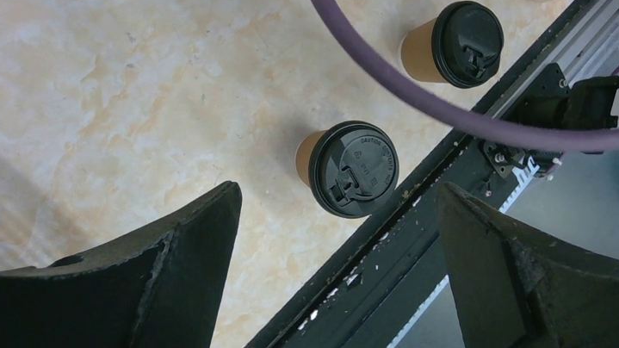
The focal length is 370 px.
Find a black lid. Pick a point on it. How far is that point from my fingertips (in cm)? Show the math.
Where the fingertips would meet: pixel (336, 190), depth ~ 14.9 cm
Black lid: pixel (354, 161), depth ~ 33.2 cm
Ahead = object depth - fingertip depth = 33.2 - 14.9 = 18.3 cm
Right of the fingertips ~ 1.6 cm
Down from the fingertips ~ -0.2 cm
Total distance = sqrt(ahead**2 + right**2 + down**2) = sqrt(18.3**2 + 1.6**2 + (-0.2)**2) = 18.4 cm
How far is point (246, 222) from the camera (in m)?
0.39
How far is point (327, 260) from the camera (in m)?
0.44
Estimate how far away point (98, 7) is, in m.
0.32
